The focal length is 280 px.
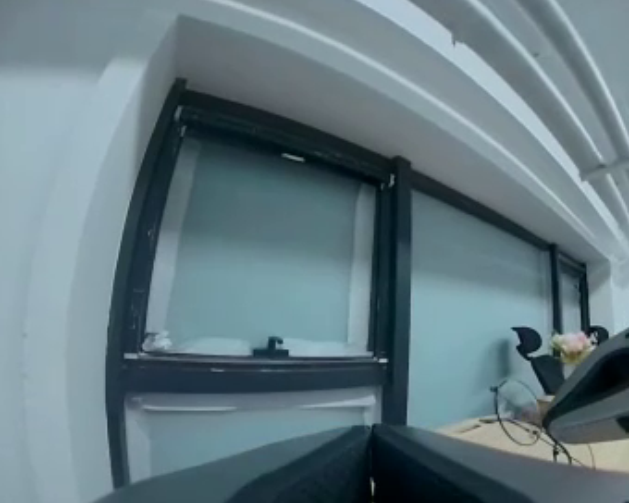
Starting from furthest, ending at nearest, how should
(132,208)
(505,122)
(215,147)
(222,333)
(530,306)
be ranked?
(530,306)
(505,122)
(215,147)
(222,333)
(132,208)

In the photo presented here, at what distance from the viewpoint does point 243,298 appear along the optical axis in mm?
894

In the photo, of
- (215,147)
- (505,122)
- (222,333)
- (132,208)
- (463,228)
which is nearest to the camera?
(132,208)

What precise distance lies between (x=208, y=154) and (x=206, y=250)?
1.087 feet

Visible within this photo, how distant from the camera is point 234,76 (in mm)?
857

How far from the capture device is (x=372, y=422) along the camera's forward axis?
0.936 meters

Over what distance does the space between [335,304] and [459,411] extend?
0.876 meters

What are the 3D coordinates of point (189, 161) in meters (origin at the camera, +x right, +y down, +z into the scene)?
(-0.415, -0.301, 0.919)

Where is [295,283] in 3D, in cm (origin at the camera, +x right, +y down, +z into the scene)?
(-6.9, 11.1, 97.2)

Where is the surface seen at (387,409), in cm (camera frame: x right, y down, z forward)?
(25.8, 58.9, 90.4)

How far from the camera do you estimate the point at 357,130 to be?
1055mm

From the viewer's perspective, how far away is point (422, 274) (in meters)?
1.194

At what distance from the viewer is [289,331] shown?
92.5cm

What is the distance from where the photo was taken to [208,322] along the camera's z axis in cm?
83.5

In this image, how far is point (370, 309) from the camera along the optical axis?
105.8 cm

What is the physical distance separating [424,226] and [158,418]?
1.289 meters

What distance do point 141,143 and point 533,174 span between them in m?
1.819

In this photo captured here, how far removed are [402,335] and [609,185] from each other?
5.863 ft

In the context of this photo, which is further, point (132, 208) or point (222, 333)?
point (222, 333)

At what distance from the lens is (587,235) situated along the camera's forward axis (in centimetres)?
164.2

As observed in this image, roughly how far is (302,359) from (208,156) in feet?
2.455

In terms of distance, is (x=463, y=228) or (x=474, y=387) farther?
(x=463, y=228)

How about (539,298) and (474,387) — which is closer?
(474,387)
